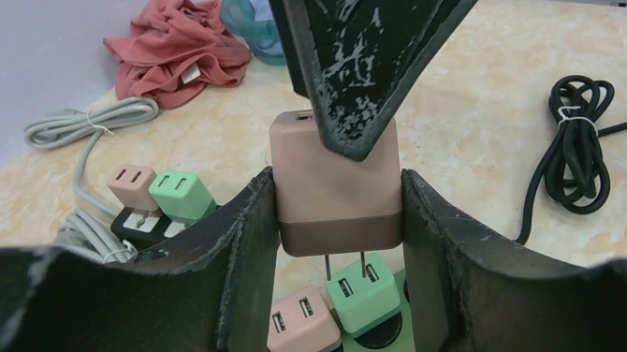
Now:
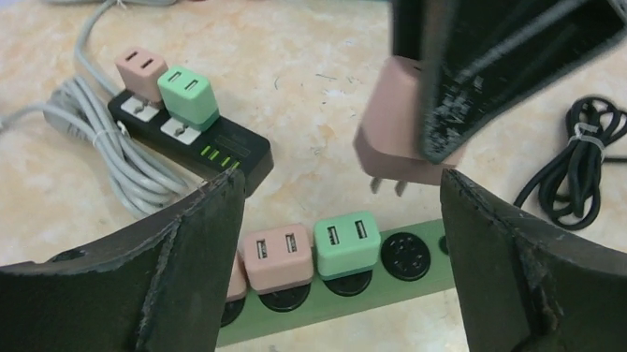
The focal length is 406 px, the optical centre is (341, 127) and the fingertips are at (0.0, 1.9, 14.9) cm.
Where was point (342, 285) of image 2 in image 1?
[373, 338]
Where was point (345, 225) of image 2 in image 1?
[356, 273]
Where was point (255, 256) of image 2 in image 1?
[274, 331]
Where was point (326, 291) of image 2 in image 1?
[360, 348]
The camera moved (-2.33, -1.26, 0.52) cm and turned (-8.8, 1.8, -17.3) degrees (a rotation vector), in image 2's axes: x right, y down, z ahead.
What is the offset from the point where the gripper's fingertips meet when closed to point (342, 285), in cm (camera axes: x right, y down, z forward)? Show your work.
In image 1: (373, 338)
Lens distortion: small
Corrected for the turn = (373, 338) rotated by (8.8, -1.8, 17.3) degrees = (308, 263)
Parallax in x = 308 - 342 = -34 px
Pixels from centre = 308 - 341 = -33 px
Depth = (focal length * move right - pixels from centre * move ahead) / parallax = (406 * (-2.33) - (-33) * 0.52) / (-34) = (-945.98 - (-17.16)) / (-34) = -928.82 / (-34) = 27.3 cm
Right of the camera = (x - centre x) * depth / focal length = (342 - 341) * 27.3 / 406 = 0.1 cm
Down from the camera = (y - centre y) * depth / focal length = (285 - 127) * 27.3 / 406 = 10.6 cm
From the fingertips = (right, down, depth) - fingertips = (0.1, 10.6, 27.3) - (0.0, 1.9, 14.9) = (0.1, 8.7, 12.4) cm
Between the fingers? no
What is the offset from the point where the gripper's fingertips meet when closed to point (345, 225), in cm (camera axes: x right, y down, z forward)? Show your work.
In image 1: (356, 273)
Lens distortion: small
Corrected for the turn = (356, 273) rotated by (8.8, -1.8, 17.3) degrees = (310, 203)
Parallax in x = 310 - 345 = -35 px
Pixels from centre = 310 - 341 = -31 px
Depth = (focal length * move right - pixels from centre * move ahead) / parallax = (406 * (-2.33) - (-31) * 0.52) / (-35) = (-945.98 - (-16.12)) / (-35) = -929.86 / (-35) = 26.6 cm
Right of the camera = (x - centre x) * depth / focal length = (345 - 341) * 26.6 / 406 = 0.3 cm
Down from the camera = (y - centre y) * depth / focal length = (225 - 127) * 26.6 / 406 = 6.4 cm
From the fingertips = (right, down, depth) - fingertips = (0.3, 6.4, 26.6) - (0.0, 1.9, 14.9) = (0.3, 4.5, 11.7) cm
Between the fingers? no
